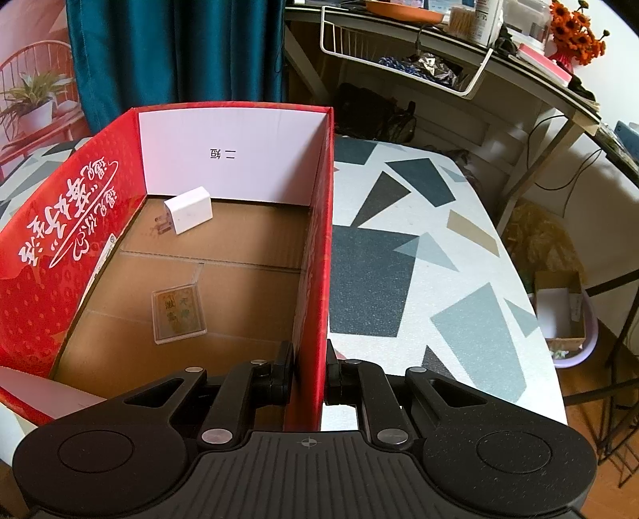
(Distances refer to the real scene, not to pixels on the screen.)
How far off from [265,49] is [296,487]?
0.740 meters

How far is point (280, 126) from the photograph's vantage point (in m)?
0.273

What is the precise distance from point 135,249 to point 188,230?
0.063 meters

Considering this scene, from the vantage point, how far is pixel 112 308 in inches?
9.36

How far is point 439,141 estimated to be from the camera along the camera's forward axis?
971mm

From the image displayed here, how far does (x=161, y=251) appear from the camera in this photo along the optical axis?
0.943 feet

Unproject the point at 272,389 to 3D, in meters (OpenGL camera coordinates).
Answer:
(-0.011, -0.035, -0.089)

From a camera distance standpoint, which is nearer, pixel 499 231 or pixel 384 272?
pixel 384 272

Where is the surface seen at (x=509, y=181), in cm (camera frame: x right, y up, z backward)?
(73.9, 35.7, -87.0)

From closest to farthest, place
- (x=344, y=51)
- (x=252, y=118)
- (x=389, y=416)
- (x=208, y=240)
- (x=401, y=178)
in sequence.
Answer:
(x=389, y=416) < (x=252, y=118) < (x=208, y=240) < (x=401, y=178) < (x=344, y=51)

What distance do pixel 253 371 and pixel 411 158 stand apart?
0.516 meters

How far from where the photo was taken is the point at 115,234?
27.5cm

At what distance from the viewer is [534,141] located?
713mm

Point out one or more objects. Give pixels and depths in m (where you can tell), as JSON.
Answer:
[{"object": "white charger plug", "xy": [188, 210], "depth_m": 0.289}, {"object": "clear-cased card", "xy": [178, 313]}]

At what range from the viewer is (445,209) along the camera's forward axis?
0.398m

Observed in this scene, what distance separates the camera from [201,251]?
291 mm

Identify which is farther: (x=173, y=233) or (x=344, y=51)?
(x=344, y=51)

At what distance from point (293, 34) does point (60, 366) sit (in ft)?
2.724
